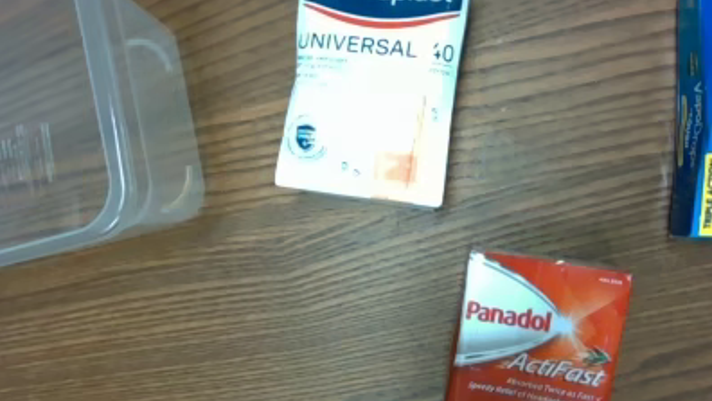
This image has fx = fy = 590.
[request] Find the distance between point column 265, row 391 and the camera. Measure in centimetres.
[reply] 31.1 centimetres.
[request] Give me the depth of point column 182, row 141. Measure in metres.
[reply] 0.299 metres.
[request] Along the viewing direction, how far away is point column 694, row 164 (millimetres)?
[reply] 252 millimetres.
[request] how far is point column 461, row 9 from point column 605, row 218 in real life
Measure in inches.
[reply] 4.7 inches.
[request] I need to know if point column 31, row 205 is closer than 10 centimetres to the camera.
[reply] No.
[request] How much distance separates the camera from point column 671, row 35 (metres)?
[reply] 0.282 metres.
